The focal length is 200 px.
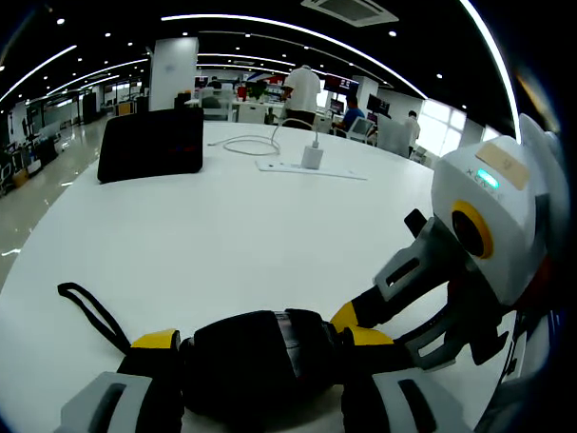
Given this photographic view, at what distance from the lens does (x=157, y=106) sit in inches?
148.93

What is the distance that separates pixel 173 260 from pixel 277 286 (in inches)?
4.35

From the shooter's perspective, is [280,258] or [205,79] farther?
[205,79]

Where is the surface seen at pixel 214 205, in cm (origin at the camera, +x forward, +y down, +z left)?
(27.6, -1.7, 10.6)

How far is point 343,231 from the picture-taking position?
0.29m

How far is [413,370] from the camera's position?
50 millimetres

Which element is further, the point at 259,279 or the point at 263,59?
the point at 263,59

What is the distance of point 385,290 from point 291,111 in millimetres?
3290

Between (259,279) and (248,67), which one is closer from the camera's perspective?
(259,279)

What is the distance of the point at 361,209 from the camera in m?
0.36

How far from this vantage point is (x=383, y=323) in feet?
0.40

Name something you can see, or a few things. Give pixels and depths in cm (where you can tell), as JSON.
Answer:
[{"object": "black tape", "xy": [263, 372], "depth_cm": 5.5}, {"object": "thin black strap", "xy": [88, 311]}]

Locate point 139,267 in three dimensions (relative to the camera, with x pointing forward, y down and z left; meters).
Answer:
(0.160, 0.050, 0.151)

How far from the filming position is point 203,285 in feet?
0.55

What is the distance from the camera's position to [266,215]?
28.1 centimetres

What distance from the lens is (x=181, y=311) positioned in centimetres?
14.0

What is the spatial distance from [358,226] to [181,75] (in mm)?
5750

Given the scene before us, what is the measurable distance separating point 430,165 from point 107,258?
6159mm
